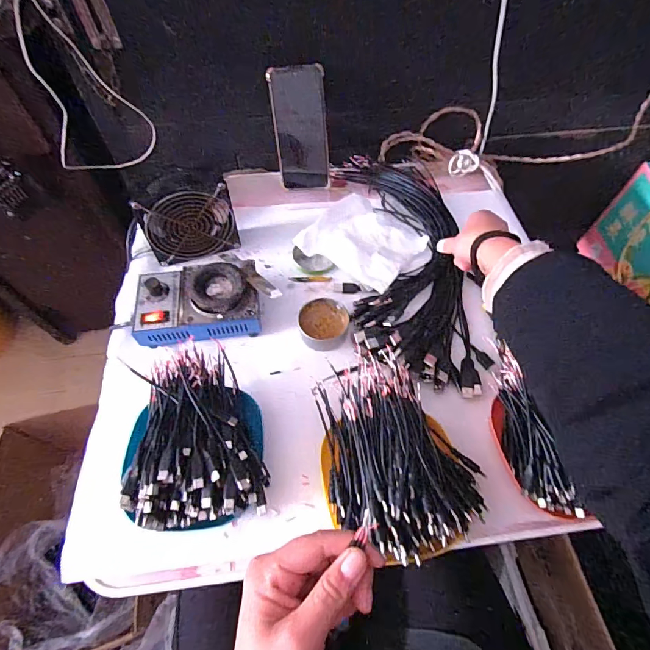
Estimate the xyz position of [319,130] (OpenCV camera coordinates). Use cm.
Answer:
(-0.9, -29.1, 57.5)

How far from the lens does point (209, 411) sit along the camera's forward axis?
0.38 meters

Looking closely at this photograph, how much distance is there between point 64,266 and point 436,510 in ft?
3.73

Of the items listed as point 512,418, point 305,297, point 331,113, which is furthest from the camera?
point 331,113

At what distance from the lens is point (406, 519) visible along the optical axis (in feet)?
1.09

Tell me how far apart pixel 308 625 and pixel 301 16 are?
0.72 m

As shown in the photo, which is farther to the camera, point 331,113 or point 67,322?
point 67,322

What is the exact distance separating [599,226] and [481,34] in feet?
1.77

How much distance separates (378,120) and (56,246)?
897 mm

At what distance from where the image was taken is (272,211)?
2.014 ft

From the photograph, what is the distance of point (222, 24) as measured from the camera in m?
0.54

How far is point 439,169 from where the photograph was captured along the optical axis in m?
0.65

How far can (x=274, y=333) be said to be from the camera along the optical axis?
51.1 cm

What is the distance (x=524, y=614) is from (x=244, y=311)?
62.2cm

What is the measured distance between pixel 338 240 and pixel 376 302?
0.12 meters

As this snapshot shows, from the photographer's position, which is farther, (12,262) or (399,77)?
(12,262)

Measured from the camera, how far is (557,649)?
0.56m

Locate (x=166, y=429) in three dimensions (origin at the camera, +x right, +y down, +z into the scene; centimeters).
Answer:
(-14.8, 9.8, 36.0)

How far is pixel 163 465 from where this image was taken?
33.5 centimetres

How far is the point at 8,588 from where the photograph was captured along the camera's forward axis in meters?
0.61

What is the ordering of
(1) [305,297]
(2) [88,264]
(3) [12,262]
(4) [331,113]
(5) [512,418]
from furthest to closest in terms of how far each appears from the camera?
(2) [88,264], (3) [12,262], (4) [331,113], (1) [305,297], (5) [512,418]

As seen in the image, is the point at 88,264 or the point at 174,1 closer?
the point at 174,1

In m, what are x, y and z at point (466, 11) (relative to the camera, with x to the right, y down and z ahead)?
(0.204, -0.453, 0.557)
